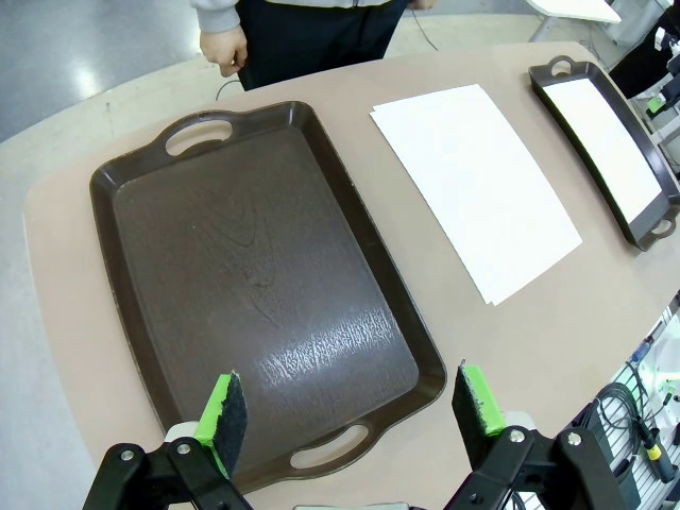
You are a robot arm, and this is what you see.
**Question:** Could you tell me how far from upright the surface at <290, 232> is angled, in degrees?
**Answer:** 90°

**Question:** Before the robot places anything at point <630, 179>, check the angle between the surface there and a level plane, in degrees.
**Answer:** 1°

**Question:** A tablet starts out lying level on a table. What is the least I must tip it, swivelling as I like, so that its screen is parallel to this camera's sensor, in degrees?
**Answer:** 21°

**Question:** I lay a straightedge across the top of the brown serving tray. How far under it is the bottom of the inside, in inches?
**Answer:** 0.8 inches

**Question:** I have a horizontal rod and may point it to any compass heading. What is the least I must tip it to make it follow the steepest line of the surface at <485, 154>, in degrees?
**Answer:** 0°

